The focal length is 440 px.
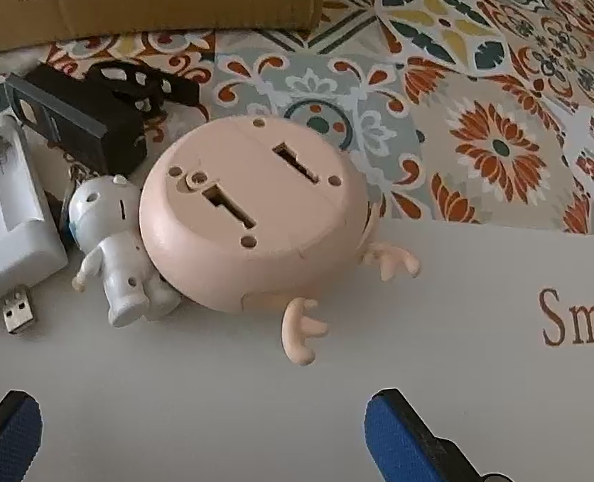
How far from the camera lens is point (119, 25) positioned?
7.64 inches

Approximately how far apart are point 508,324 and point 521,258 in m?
0.031

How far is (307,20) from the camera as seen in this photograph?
204mm

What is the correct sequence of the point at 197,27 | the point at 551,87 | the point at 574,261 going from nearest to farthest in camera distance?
1. the point at 574,261
2. the point at 197,27
3. the point at 551,87

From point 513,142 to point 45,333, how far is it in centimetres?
22.4

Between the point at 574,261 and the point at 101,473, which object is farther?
the point at 574,261

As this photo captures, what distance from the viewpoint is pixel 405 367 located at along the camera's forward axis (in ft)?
0.470

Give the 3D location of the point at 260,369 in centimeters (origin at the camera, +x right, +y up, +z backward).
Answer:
(-1.1, -4.1, -13.7)

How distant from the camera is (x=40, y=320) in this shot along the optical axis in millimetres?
133

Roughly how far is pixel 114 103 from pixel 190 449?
125mm

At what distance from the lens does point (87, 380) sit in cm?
12.7

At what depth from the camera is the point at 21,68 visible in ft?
0.502

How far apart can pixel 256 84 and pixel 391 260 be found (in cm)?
11.1

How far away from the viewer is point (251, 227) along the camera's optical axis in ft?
0.398

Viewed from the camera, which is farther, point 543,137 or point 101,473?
point 543,137

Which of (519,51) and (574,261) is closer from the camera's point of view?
(574,261)

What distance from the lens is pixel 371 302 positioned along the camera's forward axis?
15.2cm

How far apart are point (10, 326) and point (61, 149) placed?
0.272 ft

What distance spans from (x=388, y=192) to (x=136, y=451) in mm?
133

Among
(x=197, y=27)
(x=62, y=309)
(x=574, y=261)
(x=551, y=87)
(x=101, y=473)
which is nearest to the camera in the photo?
(x=101, y=473)

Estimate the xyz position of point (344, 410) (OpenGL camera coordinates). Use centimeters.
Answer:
(1.7, -5.4, -13.4)

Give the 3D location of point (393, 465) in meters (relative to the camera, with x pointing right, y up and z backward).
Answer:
(0.026, -0.053, -0.096)

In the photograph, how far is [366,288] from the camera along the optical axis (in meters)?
0.154
